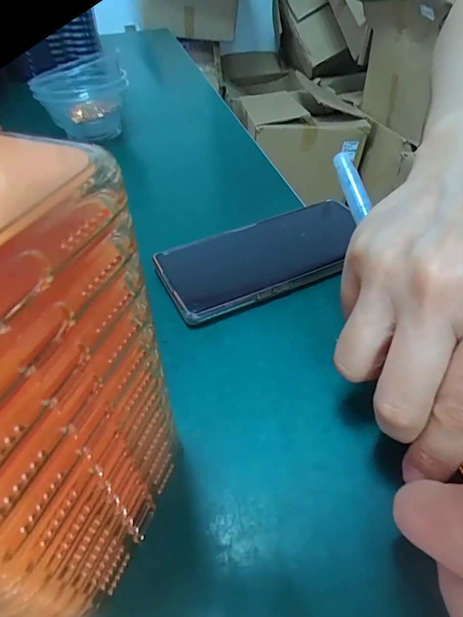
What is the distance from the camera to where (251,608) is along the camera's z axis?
137 mm

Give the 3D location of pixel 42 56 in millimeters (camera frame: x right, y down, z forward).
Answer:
(-373, -498, 740)

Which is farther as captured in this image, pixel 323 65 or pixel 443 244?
pixel 323 65

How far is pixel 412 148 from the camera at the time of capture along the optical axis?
54.70 inches

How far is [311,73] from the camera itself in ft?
7.425

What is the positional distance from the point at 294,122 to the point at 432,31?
0.530m

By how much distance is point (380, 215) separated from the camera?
0.512ft

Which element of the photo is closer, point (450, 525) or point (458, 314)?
point (450, 525)

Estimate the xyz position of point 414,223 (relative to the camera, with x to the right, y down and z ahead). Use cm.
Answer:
(7.0, -3.2, 14.3)

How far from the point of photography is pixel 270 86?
2346mm

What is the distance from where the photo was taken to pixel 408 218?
0.147 meters

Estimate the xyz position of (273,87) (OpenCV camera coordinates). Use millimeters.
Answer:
(254, -1350, 2285)

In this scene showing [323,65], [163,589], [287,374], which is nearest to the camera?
[163,589]

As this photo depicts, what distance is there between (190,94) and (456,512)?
2.593ft

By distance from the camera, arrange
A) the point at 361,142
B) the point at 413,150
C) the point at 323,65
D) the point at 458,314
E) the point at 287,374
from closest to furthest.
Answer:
the point at 458,314, the point at 287,374, the point at 413,150, the point at 361,142, the point at 323,65

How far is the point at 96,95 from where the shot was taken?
478 mm

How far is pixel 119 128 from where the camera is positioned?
49.0cm

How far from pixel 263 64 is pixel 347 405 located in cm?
276.0

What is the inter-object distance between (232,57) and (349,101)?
0.742 m

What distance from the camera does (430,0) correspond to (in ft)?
3.995

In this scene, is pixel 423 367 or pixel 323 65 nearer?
pixel 423 367

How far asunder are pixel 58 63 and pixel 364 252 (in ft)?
2.864

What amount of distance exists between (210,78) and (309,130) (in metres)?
0.697
